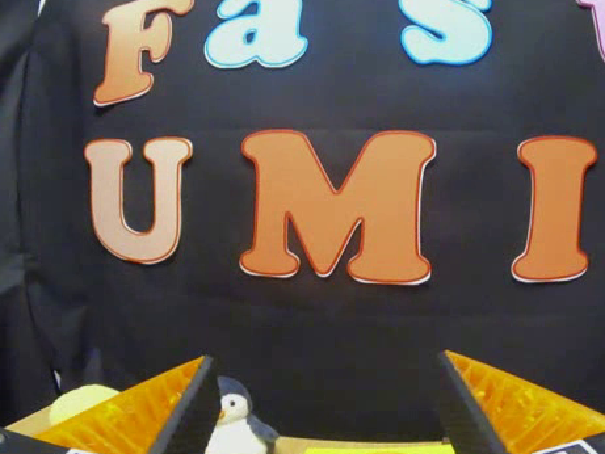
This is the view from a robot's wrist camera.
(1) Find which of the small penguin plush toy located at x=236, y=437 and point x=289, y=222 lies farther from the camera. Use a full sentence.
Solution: Of the small penguin plush toy located at x=236, y=437 and point x=289, y=222, the one sitting further away is point x=289, y=222.
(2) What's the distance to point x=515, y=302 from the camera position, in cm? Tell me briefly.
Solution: Along the camera's viewing axis, point x=515, y=302 is 73.4cm out.
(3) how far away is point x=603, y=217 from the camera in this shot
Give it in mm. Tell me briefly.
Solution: Point x=603, y=217 sits 683mm from the camera.
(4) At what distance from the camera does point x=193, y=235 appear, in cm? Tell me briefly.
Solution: Point x=193, y=235 lies at roughly 89.9cm from the camera.
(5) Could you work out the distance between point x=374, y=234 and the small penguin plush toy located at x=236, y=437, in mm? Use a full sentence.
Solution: The small penguin plush toy located at x=236, y=437 lies at a distance from point x=374, y=234 of about 485mm.
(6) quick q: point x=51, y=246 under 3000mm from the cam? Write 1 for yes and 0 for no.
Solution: 1
